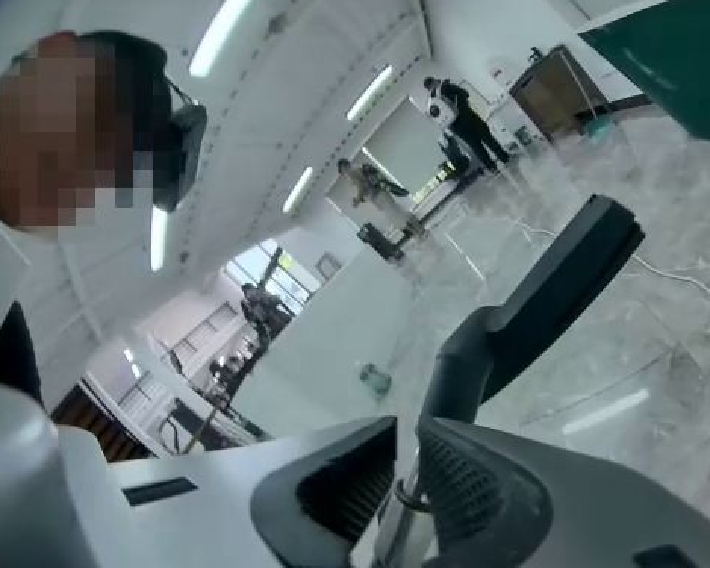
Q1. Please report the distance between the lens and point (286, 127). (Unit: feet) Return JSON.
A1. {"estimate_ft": 11.4}

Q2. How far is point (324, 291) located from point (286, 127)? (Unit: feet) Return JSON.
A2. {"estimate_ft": 11.6}

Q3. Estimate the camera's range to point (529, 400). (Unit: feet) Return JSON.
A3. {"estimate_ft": 1.4}

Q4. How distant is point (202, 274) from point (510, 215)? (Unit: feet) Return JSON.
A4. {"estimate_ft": 16.8}

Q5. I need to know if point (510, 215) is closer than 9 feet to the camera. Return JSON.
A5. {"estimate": true}

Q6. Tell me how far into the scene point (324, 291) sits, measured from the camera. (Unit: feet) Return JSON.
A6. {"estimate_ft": 4.4}

